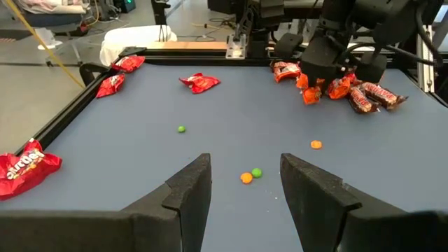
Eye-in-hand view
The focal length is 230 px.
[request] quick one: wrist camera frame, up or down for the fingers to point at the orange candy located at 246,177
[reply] Shift down.
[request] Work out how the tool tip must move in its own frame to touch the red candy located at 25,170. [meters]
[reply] You'd move 0.289 m left, 0.106 m down and 0.175 m forward.
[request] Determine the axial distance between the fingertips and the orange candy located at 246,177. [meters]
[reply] About 0.181 m, forward only.
